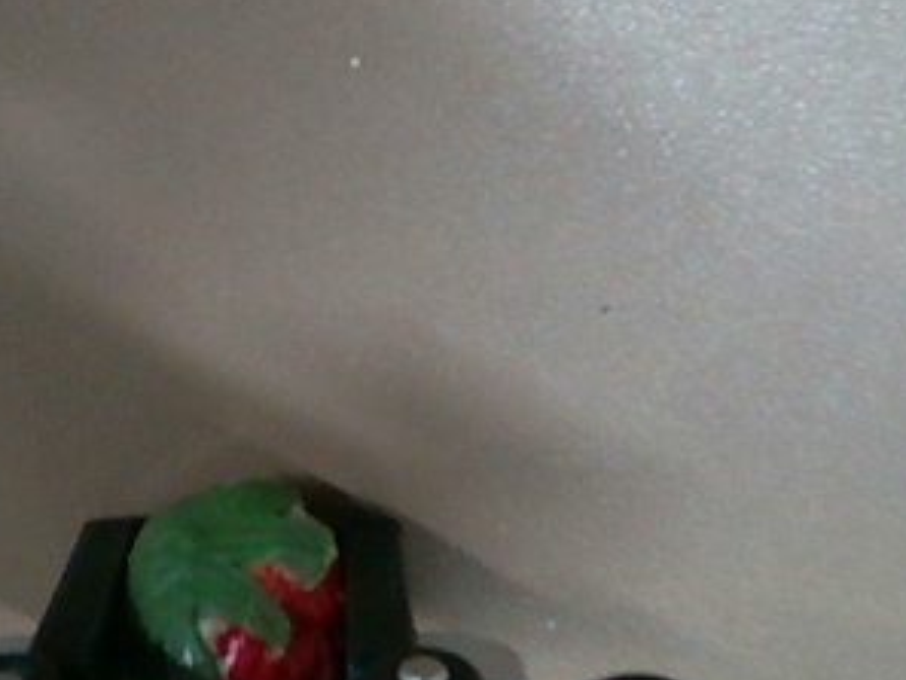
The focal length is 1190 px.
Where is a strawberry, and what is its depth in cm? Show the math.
Location: (236, 574)
Endpoints: (145, 634), (342, 617)
Span in pixels = sqrt((342 - 145)^2 + (634 - 617)^2) = 198 px
True span: about 2.3 cm
Distance = focal length * true span / span in pixels = 1190 * 2.3 / 198 = 13.8 cm
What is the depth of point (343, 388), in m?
0.145
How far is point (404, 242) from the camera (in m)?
0.141
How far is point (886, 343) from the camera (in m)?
0.142
